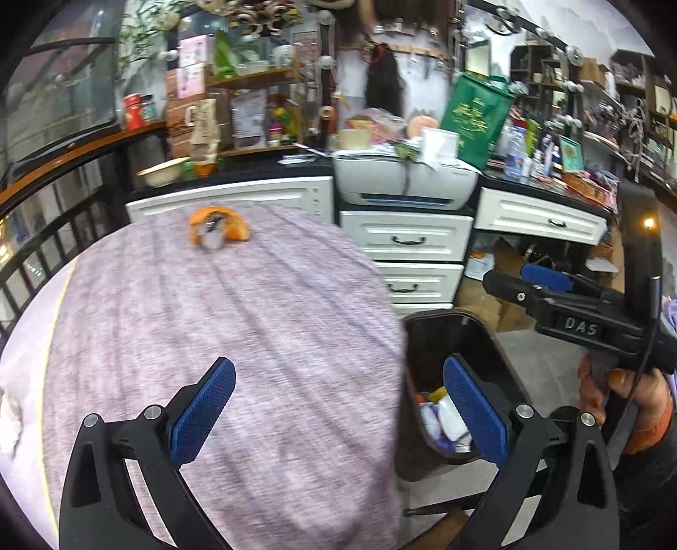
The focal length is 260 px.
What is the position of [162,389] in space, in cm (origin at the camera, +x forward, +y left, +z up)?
(18.7, 16.5, -9.8)

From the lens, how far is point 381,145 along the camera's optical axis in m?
0.694

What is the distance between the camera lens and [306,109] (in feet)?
2.752

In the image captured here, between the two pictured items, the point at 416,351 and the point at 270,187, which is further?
the point at 270,187

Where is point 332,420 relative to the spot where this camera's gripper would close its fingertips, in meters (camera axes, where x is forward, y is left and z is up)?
(0.047, 0.005, -0.068)

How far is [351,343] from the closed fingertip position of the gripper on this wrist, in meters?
0.111

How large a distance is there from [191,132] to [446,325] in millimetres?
1126

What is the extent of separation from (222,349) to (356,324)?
0.136 metres

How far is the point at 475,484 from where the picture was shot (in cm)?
58.2

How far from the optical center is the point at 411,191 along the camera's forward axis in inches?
26.43

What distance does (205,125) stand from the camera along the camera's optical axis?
2.035ft

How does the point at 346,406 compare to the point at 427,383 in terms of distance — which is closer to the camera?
the point at 346,406

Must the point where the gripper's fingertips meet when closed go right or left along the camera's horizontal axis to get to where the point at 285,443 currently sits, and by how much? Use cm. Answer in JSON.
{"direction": "left", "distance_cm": 3.9}

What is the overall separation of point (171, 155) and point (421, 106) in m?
1.101

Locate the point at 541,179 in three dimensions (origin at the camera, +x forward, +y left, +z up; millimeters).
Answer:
(774, -841, 438)

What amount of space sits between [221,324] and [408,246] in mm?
686

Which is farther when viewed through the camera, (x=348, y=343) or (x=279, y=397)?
(x=348, y=343)

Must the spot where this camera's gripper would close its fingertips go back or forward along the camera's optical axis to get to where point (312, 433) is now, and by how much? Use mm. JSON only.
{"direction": "forward", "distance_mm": 38}

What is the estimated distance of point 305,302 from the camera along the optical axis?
285 mm

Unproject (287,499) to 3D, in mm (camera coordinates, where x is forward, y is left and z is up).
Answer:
(126, 34, -142)

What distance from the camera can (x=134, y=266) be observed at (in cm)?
35.5

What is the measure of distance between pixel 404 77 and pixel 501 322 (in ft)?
3.915

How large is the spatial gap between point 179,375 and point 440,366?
1.878 ft

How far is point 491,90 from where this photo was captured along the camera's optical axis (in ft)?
1.787

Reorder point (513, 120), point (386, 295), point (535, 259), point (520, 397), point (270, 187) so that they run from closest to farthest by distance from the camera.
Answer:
point (386, 295) → point (520, 397) → point (270, 187) → point (513, 120) → point (535, 259)

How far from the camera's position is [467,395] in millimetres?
85

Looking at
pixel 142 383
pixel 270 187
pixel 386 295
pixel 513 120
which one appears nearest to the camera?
pixel 142 383
